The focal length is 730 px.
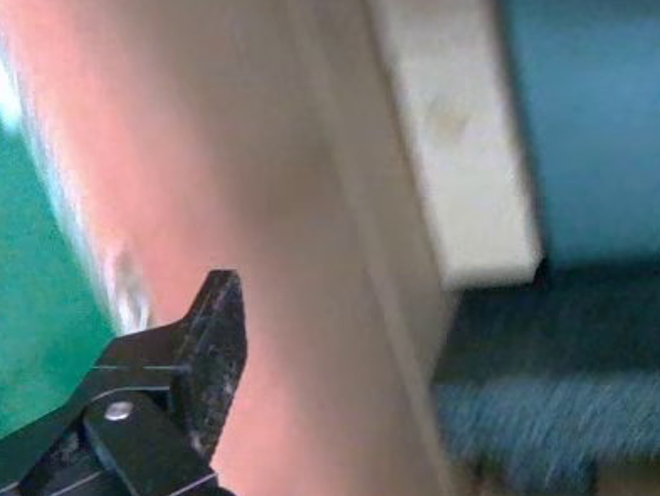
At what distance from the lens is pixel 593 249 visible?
0.437m

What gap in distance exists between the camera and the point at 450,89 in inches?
15.29

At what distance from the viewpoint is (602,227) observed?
0.427 m

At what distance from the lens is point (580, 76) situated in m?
0.386

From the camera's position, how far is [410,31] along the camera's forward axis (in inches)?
14.83

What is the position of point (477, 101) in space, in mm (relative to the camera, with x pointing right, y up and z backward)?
(80, 78, -388)

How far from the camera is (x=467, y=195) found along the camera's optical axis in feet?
1.372

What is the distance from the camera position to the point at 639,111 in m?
0.384

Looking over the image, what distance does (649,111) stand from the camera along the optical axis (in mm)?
382

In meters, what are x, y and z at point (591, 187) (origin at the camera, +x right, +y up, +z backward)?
(0.154, 0.036, -0.417)

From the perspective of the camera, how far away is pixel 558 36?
37.9 centimetres
